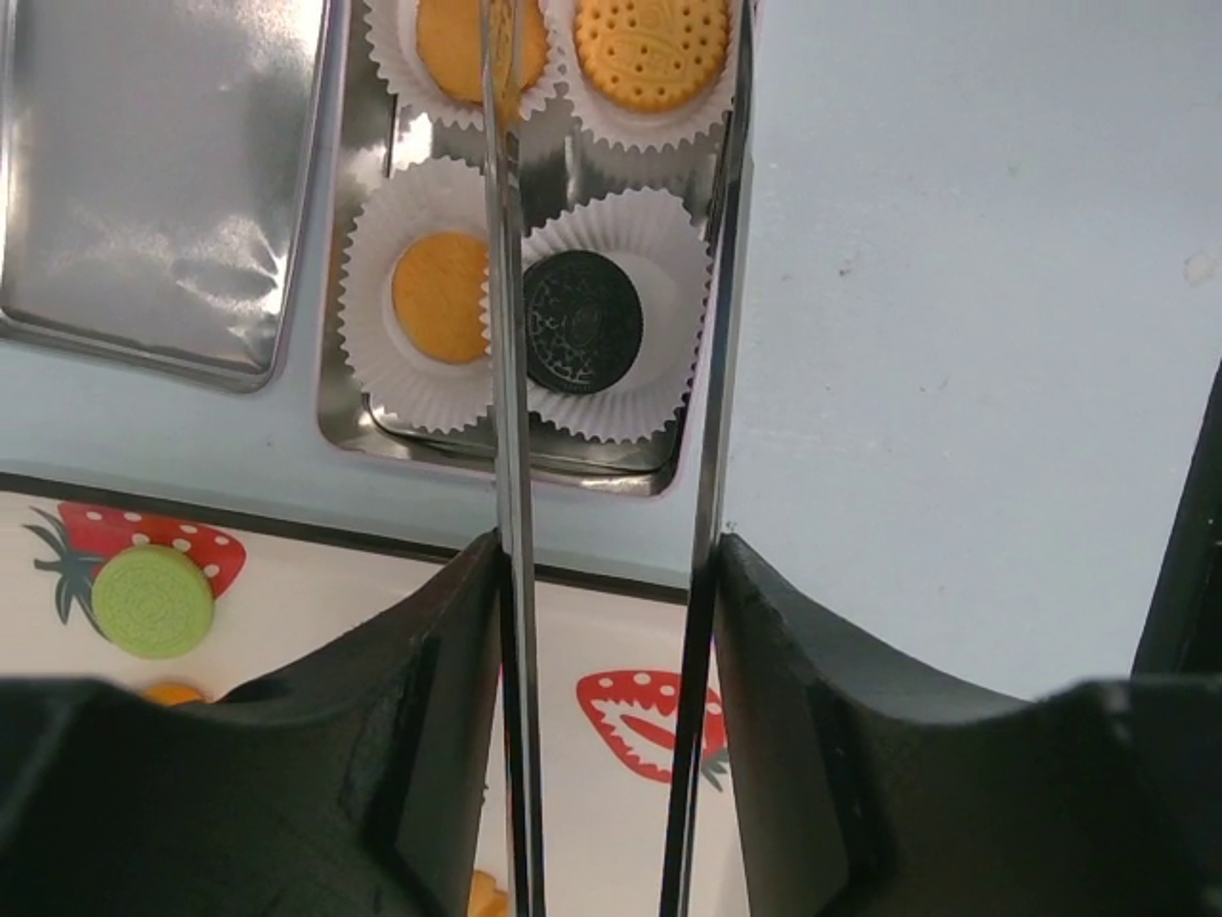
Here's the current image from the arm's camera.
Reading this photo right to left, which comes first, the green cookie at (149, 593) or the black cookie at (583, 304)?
the black cookie
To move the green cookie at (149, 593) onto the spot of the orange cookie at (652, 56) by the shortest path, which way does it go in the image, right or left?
right
